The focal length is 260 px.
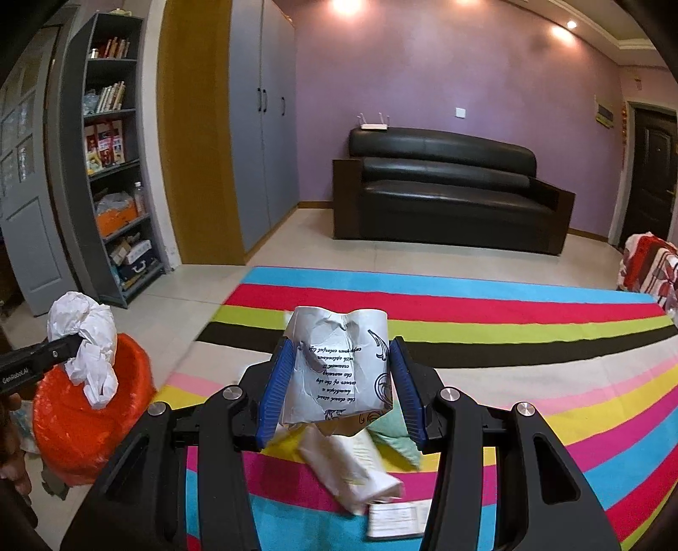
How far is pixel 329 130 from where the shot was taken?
2.036m

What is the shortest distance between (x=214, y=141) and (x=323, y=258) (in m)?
0.904

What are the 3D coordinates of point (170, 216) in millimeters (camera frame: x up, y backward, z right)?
(389, -1321, -1044)

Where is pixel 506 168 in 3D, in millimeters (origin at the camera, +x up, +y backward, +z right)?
(948, -1765, 1404)

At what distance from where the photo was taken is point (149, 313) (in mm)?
1036

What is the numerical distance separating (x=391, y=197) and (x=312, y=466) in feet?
5.084

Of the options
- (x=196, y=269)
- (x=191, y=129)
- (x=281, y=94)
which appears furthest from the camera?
(x=281, y=94)

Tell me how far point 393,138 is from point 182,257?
1.789 meters

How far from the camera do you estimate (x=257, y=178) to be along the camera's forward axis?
4.768 feet

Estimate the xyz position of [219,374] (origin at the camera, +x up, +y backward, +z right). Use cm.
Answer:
(-11.2, -27.1, -14.4)

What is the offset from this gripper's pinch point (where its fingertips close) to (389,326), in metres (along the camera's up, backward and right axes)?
(-0.026, -0.220, 0.064)

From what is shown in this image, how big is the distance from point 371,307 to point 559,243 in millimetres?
1974

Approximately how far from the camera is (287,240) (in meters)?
1.754

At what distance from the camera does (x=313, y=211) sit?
232.5 centimetres

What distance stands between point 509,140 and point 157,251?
2944 mm

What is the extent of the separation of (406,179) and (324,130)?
0.888 metres

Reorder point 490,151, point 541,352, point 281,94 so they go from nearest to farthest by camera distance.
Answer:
point 541,352 → point 281,94 → point 490,151

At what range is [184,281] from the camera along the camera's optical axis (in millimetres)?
1293

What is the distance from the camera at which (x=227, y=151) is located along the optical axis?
1.112m

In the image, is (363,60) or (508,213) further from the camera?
(363,60)

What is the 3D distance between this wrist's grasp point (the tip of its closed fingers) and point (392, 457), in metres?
0.145

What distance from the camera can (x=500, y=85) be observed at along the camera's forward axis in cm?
155.5

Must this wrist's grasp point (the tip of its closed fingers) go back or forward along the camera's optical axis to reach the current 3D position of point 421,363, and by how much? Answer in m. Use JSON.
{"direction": "forward", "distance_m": 0.162}

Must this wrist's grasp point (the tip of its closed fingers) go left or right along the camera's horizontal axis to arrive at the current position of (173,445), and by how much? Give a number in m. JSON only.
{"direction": "left", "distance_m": 0.050}

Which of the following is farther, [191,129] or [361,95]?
[361,95]

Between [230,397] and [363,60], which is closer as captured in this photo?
[230,397]

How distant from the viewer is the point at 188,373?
268 millimetres
